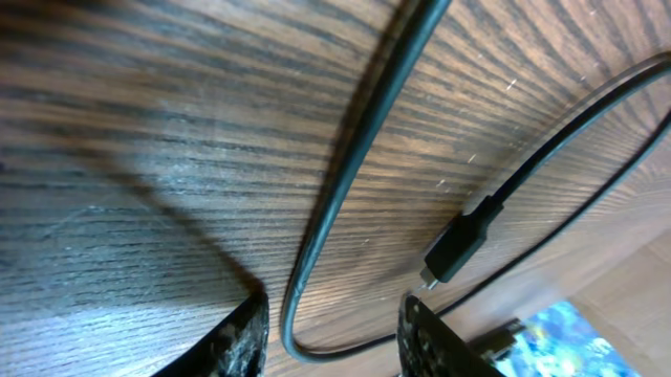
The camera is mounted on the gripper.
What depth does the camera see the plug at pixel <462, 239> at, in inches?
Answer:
5 inches or so.
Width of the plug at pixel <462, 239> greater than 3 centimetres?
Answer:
no
